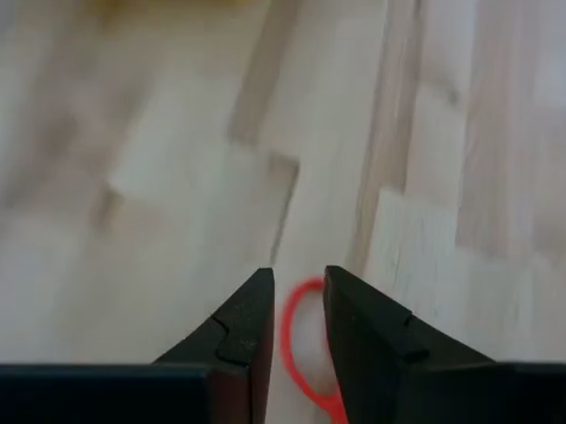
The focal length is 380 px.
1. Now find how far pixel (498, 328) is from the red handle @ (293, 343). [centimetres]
10
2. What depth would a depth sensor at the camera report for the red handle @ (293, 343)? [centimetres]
17
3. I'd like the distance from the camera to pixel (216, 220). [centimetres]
18
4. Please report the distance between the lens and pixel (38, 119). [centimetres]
18
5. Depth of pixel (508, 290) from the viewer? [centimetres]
20
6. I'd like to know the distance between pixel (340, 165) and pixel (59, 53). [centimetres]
16
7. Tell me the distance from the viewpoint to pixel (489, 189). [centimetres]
22
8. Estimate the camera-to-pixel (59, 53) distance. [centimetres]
20
